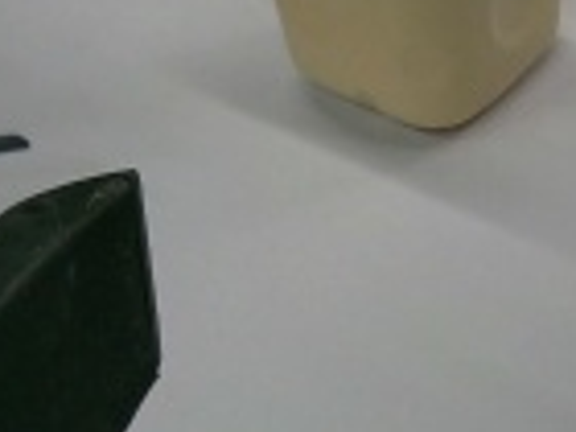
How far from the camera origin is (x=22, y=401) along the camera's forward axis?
0.245ft

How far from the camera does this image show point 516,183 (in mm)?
278

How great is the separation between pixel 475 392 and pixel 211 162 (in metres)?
0.129

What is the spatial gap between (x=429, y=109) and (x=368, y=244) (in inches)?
1.95

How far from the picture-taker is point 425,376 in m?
0.238

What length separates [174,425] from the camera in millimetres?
246

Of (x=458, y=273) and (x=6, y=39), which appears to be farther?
(x=6, y=39)

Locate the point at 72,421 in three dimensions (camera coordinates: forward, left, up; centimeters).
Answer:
(8.1, 1.7, -1.7)

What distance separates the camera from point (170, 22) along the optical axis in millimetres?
380

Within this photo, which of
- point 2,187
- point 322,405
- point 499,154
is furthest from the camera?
point 2,187

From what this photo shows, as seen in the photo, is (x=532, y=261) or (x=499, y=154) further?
(x=499, y=154)

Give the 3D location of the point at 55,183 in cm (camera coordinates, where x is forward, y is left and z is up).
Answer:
(32.4, 7.5, 1.2)

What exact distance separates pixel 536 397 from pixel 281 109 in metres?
0.148

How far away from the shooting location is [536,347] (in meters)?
0.236

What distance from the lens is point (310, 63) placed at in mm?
317

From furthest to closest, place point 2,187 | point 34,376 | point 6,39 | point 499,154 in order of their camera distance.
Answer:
point 6,39 → point 2,187 → point 499,154 → point 34,376

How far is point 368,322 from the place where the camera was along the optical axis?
254 millimetres

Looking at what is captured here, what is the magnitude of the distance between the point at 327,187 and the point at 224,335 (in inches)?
2.41

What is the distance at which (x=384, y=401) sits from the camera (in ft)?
0.772

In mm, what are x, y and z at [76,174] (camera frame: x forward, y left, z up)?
(325, 69, 15)

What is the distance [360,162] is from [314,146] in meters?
0.019

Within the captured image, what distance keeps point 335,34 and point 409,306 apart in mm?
94

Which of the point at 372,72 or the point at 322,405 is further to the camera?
the point at 372,72
